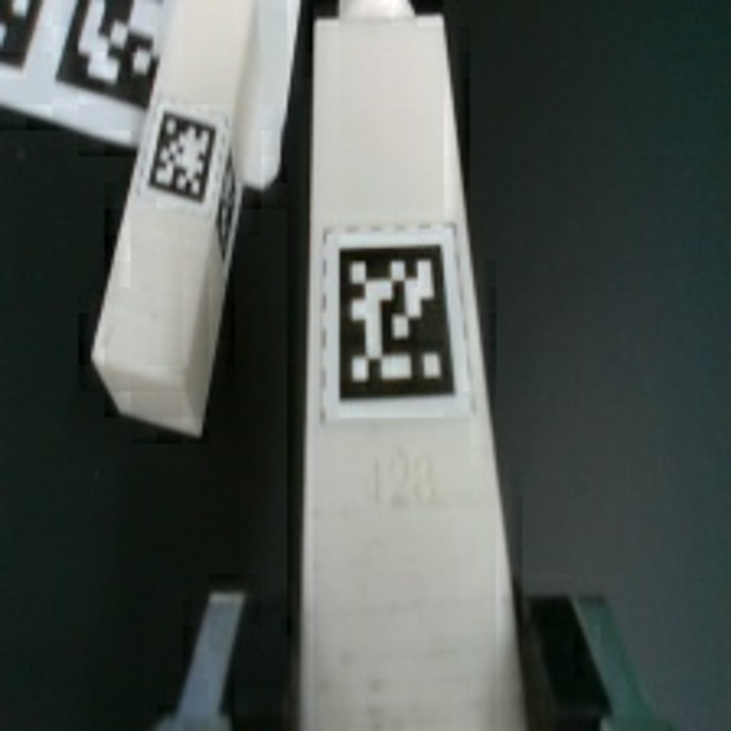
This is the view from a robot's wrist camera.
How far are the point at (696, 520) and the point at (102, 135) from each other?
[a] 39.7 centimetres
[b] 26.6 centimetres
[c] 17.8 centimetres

b

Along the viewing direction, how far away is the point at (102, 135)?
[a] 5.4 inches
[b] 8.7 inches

b

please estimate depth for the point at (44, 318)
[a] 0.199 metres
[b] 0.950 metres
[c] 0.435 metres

a

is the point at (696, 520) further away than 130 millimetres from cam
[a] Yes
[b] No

a

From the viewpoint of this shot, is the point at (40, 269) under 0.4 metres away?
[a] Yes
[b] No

a

